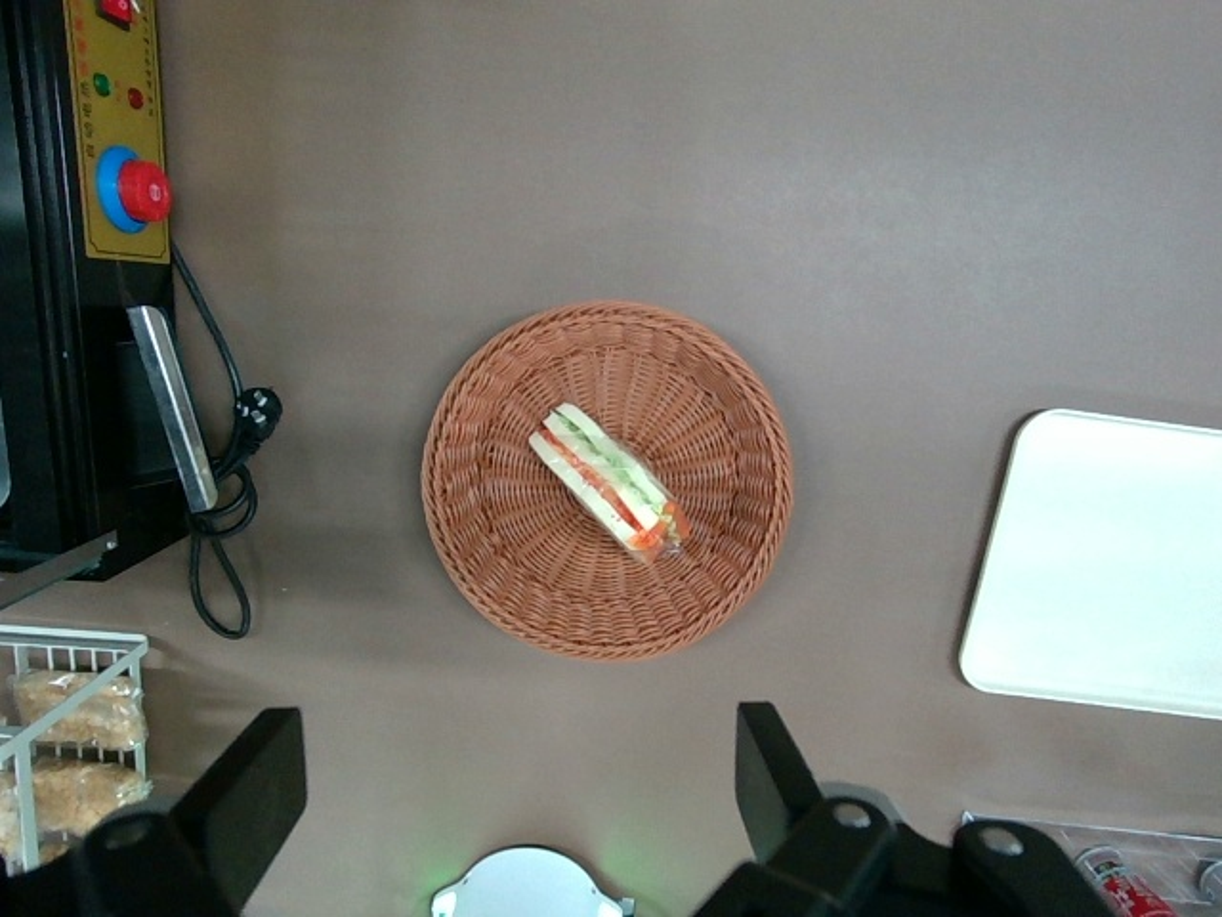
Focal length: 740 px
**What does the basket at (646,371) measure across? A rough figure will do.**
Just about 0.29 m.

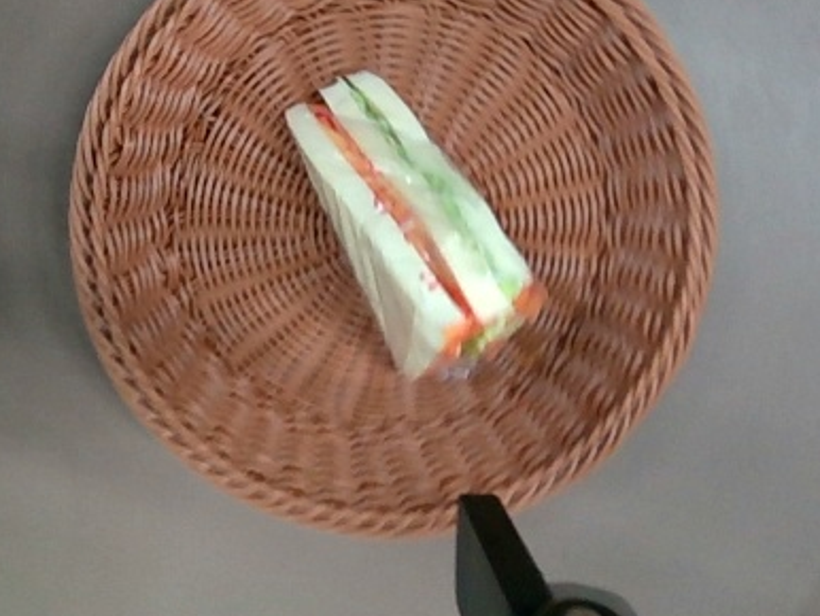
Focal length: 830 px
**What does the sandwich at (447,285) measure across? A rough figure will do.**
Just about 0.06 m.

